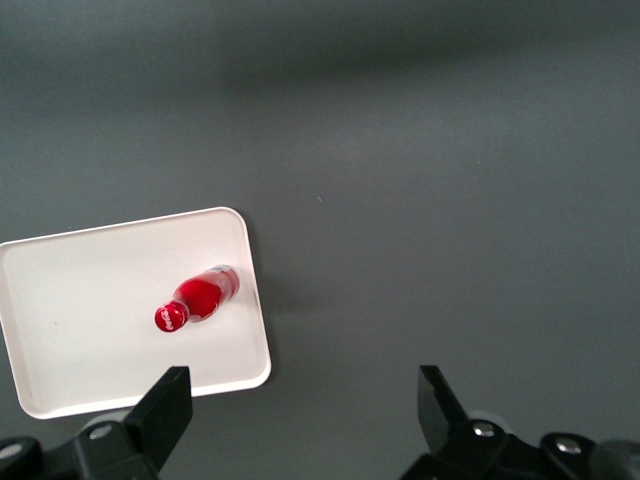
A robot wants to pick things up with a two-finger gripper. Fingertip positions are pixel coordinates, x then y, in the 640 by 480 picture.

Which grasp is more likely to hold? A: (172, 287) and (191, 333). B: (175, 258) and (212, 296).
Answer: A

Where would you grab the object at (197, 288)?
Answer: [[174, 286], [201, 324]]

